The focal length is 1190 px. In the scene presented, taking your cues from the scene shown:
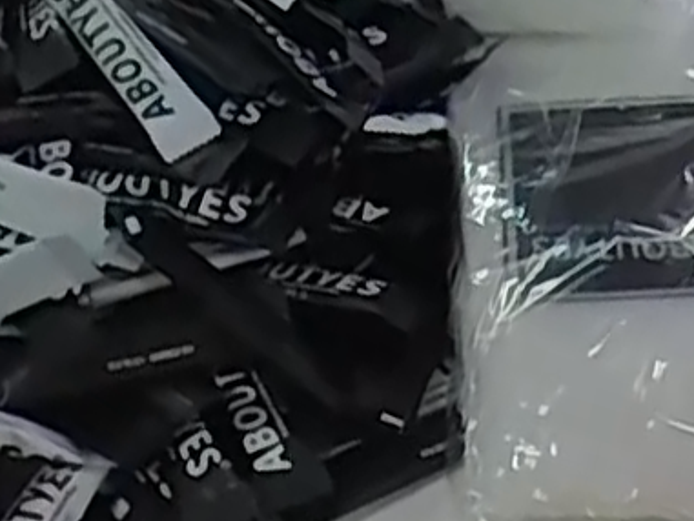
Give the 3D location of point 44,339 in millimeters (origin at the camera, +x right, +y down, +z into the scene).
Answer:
(-106, 28, 418)

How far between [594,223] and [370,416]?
0.350 feet

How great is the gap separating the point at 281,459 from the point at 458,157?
0.137 metres

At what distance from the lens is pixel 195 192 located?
0.440m

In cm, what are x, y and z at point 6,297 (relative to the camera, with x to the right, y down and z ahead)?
(-11.5, 1.3, 40.1)

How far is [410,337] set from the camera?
418 mm

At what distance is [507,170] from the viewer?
0.449 m

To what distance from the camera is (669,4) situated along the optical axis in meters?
0.481

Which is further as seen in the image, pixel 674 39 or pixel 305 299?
pixel 674 39

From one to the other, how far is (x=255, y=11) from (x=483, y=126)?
100 mm

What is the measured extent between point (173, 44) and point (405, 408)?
167 mm

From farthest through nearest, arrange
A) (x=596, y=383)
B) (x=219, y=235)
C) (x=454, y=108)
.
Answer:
(x=454, y=108)
(x=219, y=235)
(x=596, y=383)

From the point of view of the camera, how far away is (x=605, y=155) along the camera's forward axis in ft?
1.460

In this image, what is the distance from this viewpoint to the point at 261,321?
1.420 feet

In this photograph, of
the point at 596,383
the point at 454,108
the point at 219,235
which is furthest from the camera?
the point at 454,108

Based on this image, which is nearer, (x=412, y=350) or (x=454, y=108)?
(x=412, y=350)

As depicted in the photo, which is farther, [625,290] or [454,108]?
[454,108]

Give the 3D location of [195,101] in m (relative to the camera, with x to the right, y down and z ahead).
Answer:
(-0.057, -0.060, 0.447)

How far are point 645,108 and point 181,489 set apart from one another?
9.08 inches

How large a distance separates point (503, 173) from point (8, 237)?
0.598 feet

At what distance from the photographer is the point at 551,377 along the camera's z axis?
15.21 inches

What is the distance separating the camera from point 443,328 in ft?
1.417

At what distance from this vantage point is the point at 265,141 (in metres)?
0.443
